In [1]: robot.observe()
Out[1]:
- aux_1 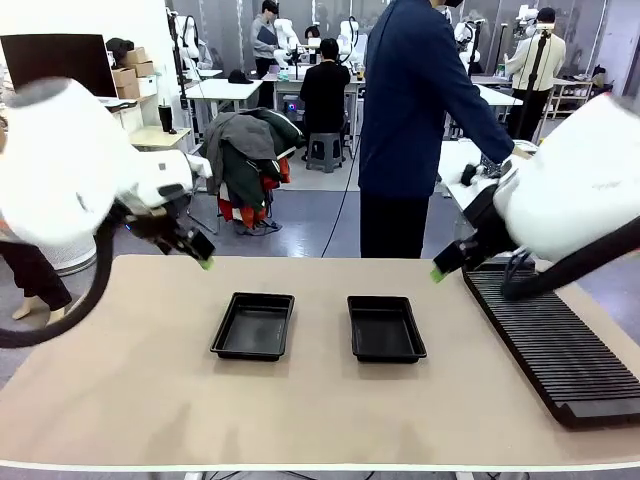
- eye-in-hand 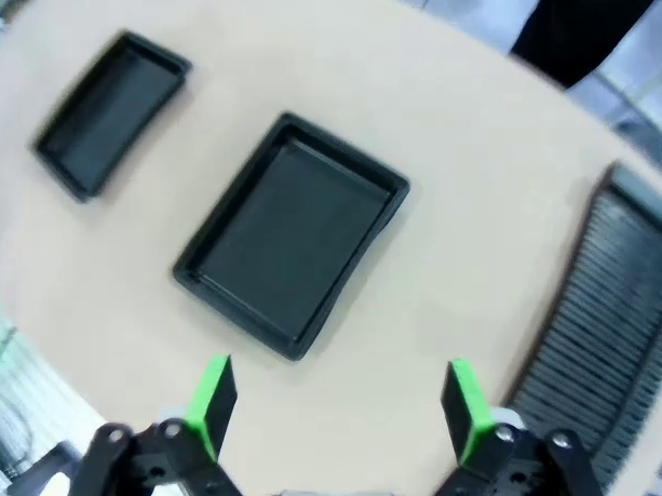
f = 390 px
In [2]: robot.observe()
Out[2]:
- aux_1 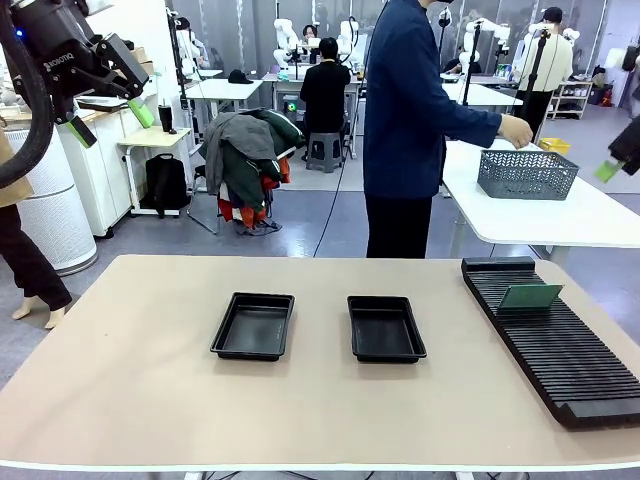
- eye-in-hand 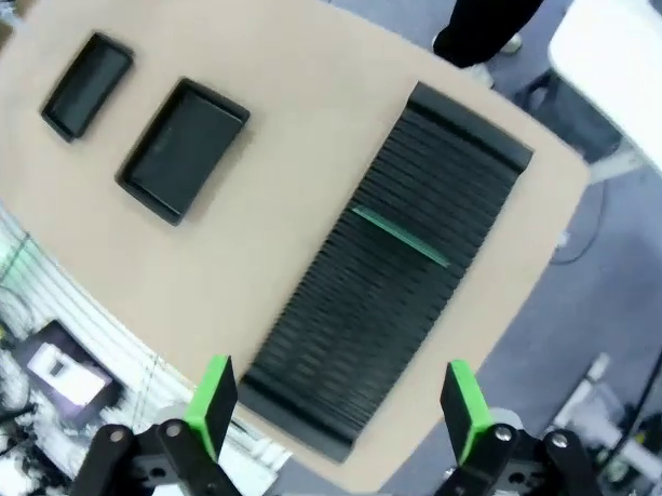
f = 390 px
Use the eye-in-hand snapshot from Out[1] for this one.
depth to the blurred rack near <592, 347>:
31 cm.
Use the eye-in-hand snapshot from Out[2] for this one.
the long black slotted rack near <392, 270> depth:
48 cm.
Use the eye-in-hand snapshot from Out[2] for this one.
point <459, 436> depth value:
11 cm.
